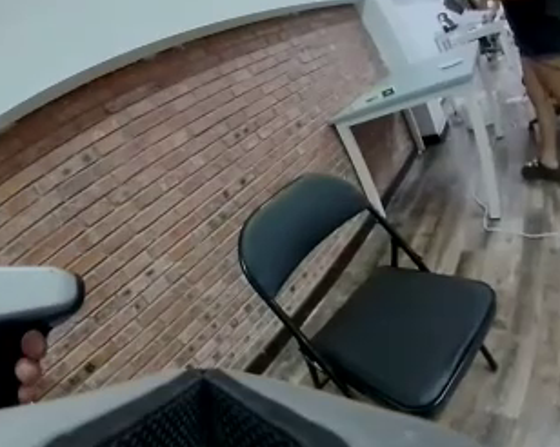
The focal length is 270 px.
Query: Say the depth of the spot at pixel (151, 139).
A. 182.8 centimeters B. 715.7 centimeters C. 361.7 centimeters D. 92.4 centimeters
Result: D
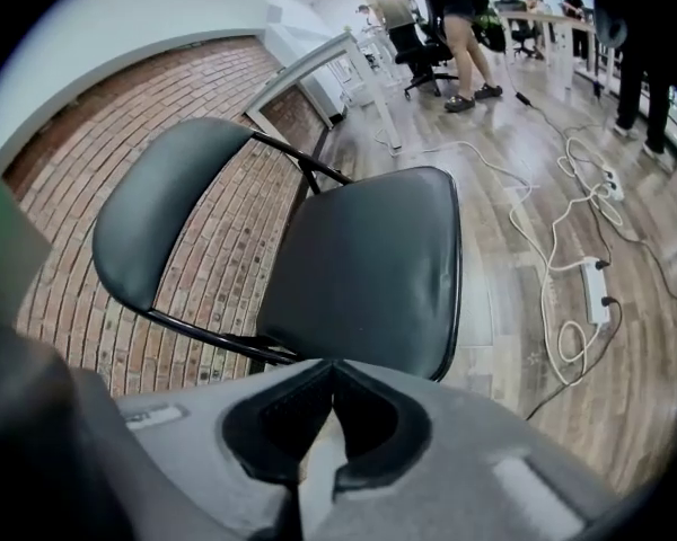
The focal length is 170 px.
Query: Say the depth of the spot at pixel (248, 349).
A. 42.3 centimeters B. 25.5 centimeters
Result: B
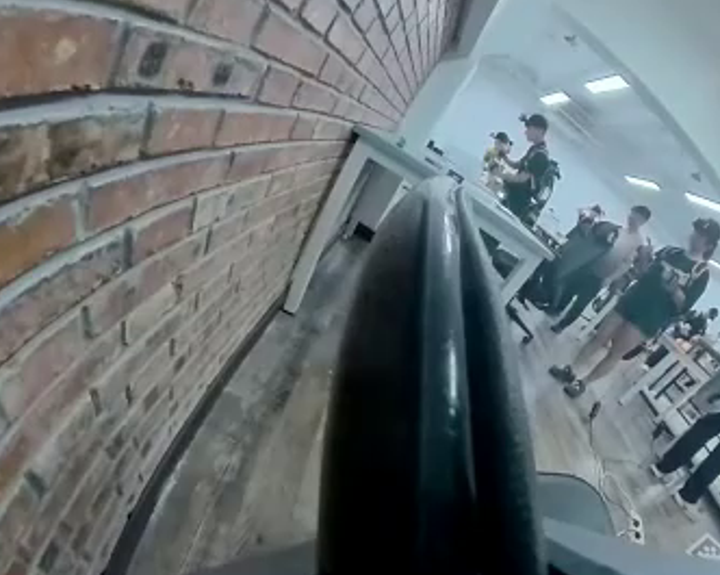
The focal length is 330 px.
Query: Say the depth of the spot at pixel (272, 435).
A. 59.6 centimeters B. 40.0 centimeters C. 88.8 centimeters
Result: C
